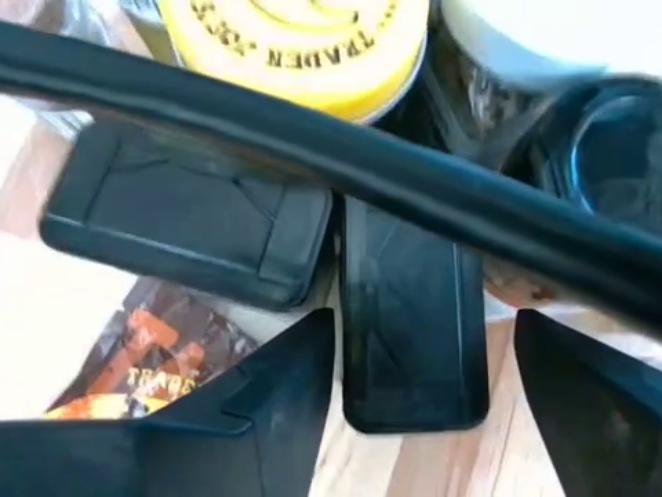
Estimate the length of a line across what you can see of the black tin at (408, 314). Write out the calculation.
True size: about 3.0 cm
Edges: (344, 316), (483, 312)
Size in the image = sqrt((483 - 344)^2 + (316 - 312)^2) = 139 px
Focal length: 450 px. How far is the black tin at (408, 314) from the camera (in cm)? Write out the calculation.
Distance = focal length * true size / size in the image = 450 * 3.0 / 139 = 9.7 cm
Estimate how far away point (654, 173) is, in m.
0.081
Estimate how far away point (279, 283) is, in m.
0.090
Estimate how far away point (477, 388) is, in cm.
9.3
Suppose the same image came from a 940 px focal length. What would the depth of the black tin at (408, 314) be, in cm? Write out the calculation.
Distance = focal length * true size / size in the image = 940 * 3.0 / 139 = 20.3 cm
